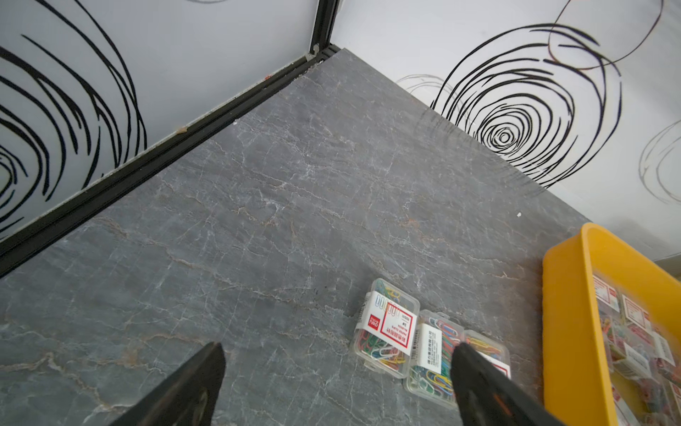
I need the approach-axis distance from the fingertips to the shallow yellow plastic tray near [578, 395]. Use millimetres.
About 64mm.
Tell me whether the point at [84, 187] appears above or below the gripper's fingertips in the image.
In the image, the point at [84, 187] is above the gripper's fingertips.
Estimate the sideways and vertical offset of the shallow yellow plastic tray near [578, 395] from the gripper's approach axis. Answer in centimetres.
The gripper should go 22.4cm right and 15.2cm down.
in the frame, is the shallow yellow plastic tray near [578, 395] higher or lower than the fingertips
In the frame, the shallow yellow plastic tray near [578, 395] appears lower than the fingertips.
